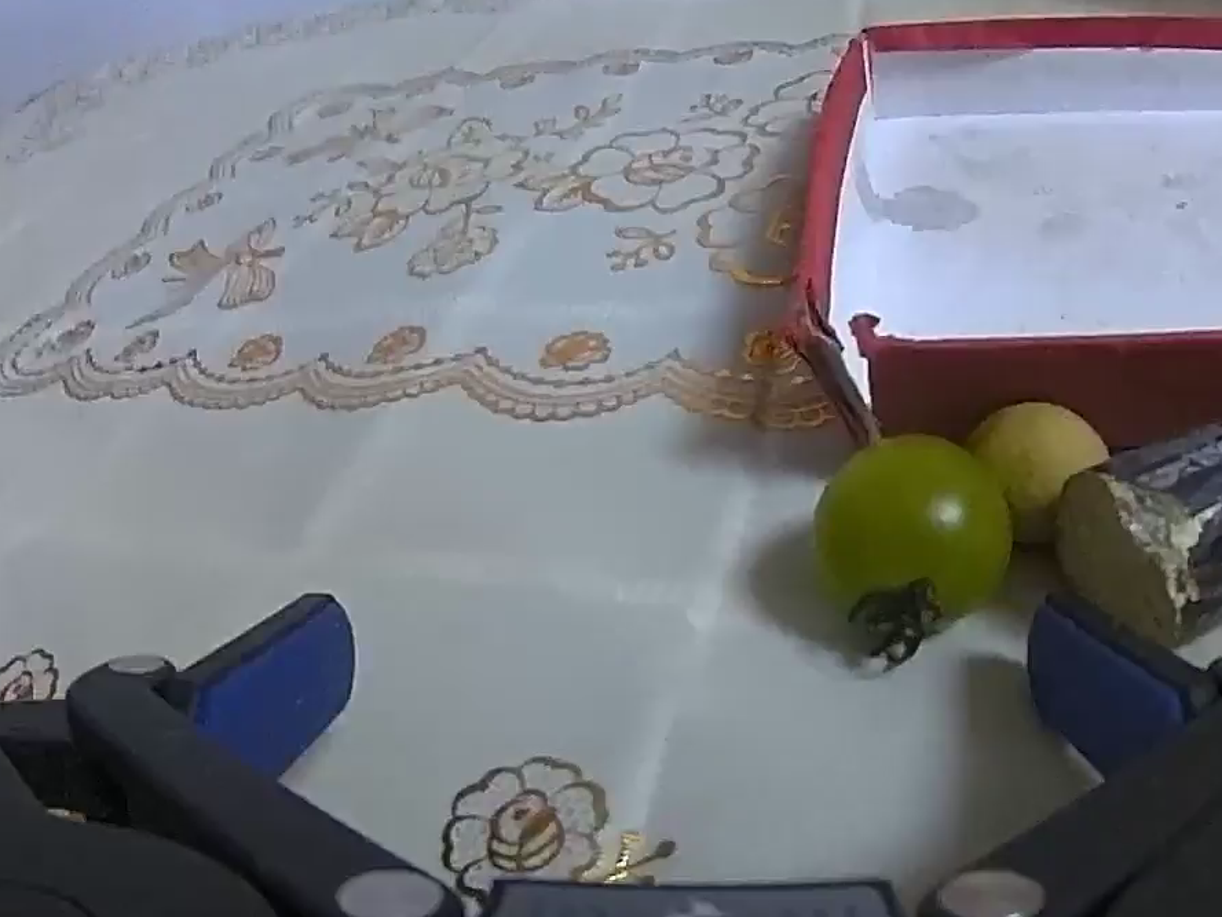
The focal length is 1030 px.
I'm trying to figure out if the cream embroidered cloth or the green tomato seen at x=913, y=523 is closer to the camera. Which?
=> The green tomato
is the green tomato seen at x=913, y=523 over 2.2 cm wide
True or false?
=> True
